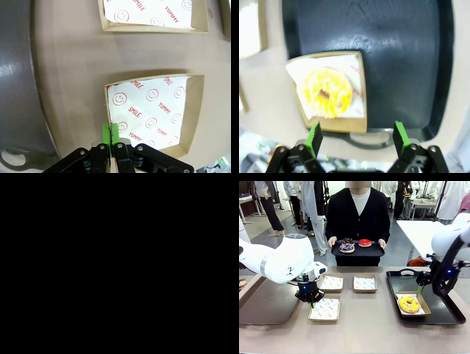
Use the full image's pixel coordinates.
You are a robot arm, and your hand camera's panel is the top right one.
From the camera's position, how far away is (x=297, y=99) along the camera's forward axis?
24.4cm

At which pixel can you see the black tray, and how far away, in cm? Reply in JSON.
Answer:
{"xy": [402, 54], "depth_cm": 20.1}

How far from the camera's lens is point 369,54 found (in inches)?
8.30

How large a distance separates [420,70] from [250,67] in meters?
0.412

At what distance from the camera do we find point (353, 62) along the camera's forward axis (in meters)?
0.195

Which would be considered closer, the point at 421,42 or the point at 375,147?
the point at 421,42

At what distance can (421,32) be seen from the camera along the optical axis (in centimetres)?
18.0

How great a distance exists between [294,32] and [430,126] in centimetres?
32.6

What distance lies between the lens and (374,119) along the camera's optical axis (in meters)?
0.258

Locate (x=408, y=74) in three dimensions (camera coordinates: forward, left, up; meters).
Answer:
(0.211, -0.092, 0.026)

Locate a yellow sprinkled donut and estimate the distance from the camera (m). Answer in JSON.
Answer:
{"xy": [325, 92], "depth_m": 0.216}

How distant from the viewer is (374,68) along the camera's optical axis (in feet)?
0.716

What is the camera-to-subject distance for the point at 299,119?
312 millimetres

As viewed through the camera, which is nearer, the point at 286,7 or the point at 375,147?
the point at 286,7

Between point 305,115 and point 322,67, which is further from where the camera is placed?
point 305,115

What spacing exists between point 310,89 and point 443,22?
25.4 centimetres

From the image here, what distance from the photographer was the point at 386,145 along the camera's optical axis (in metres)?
0.249

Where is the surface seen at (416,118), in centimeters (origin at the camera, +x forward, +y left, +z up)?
(24.0, -12.5, -5.8)

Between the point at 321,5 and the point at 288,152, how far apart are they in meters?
0.220
